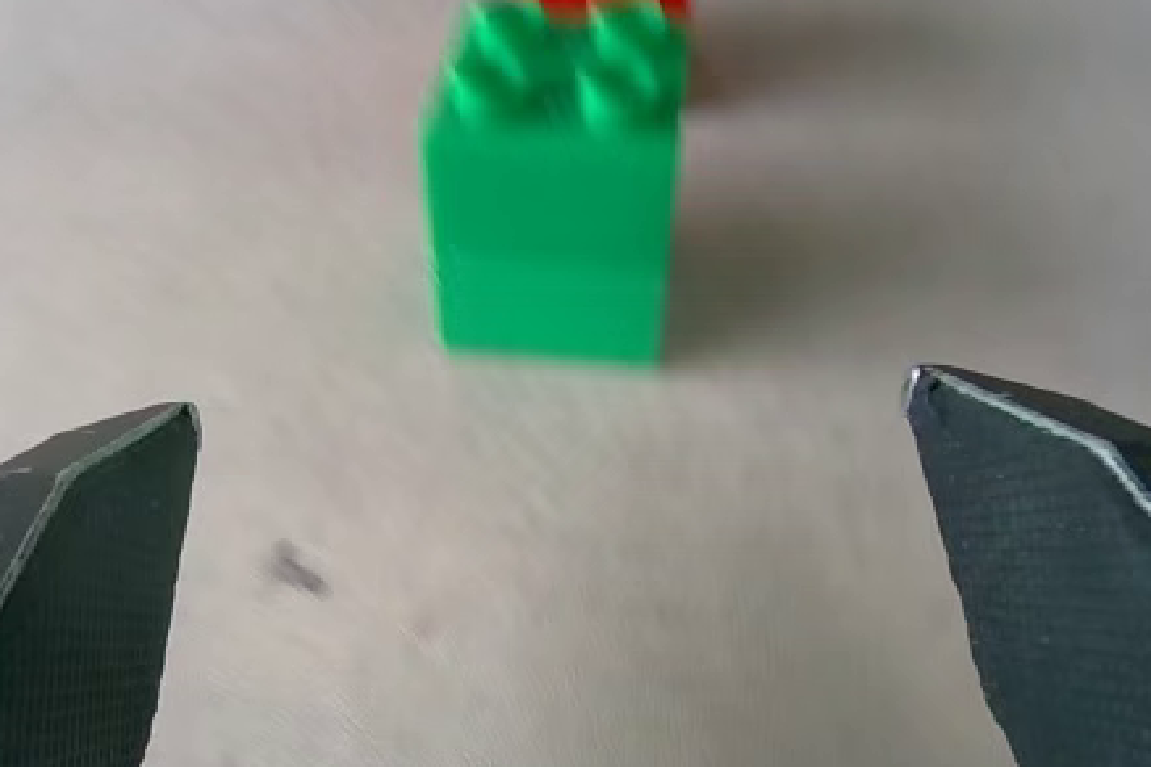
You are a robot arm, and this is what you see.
the green cube @ (555,119) maximum length: 56 mm
the green cube @ (555,119) physical width: 38 mm
